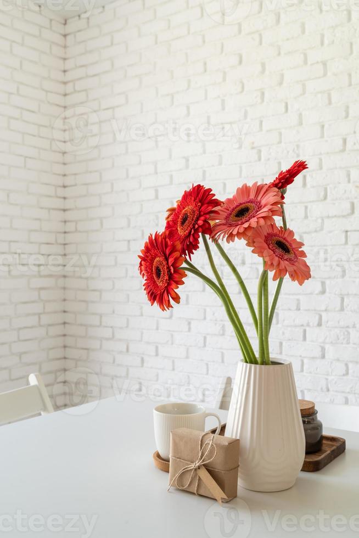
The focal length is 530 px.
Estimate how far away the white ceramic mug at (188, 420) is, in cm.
111.5
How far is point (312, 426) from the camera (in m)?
1.167
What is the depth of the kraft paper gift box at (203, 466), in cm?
97.2
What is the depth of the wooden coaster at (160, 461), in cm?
112.1
